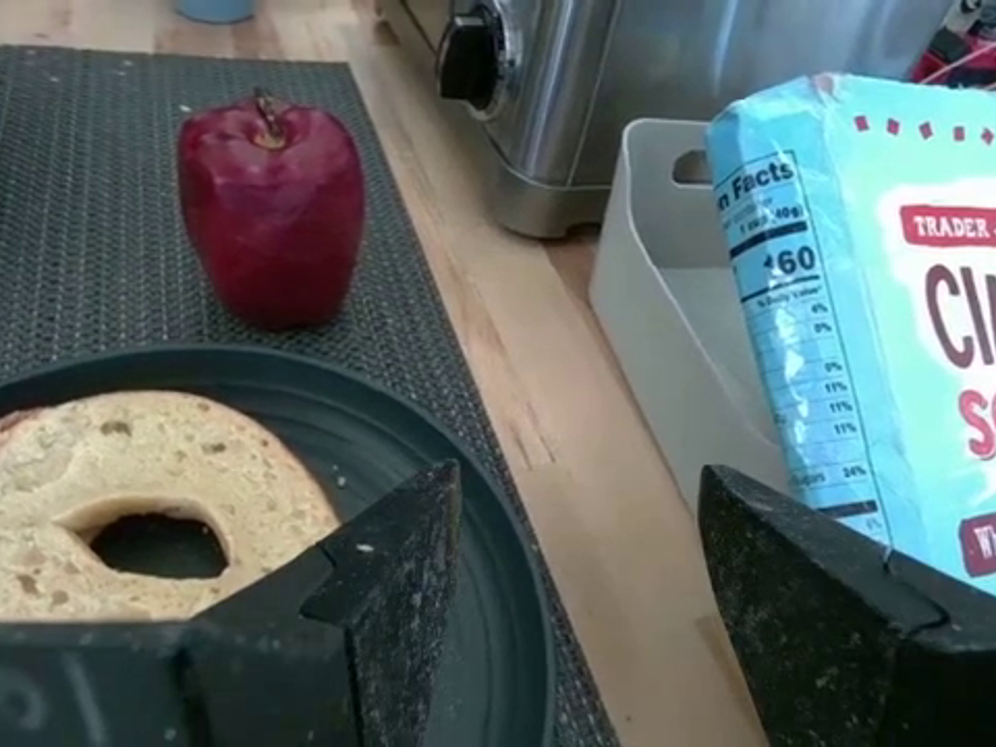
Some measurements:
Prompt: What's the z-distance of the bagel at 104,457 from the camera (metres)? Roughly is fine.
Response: 0.19

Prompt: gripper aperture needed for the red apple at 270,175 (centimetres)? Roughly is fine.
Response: 6

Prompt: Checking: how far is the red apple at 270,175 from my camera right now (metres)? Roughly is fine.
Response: 0.21

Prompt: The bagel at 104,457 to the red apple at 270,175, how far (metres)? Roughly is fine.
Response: 0.10

